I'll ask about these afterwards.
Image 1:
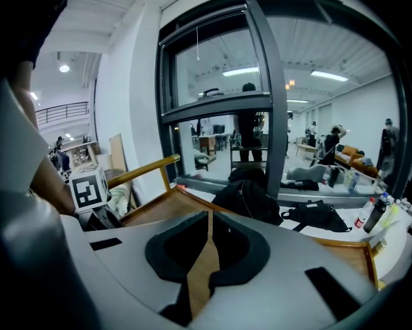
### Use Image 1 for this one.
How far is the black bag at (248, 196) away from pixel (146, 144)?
approx. 85.1 cm

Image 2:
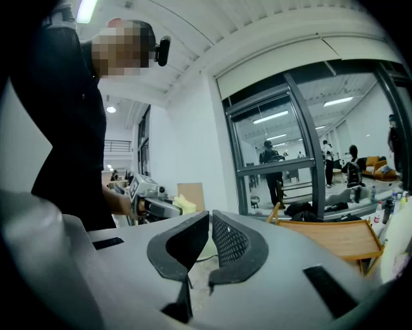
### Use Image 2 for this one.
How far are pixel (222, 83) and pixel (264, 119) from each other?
approx. 81.8 cm

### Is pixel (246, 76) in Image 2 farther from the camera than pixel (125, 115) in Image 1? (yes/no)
yes

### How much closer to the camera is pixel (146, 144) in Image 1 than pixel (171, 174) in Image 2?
97.8 cm

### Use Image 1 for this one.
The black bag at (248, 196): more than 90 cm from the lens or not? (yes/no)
no

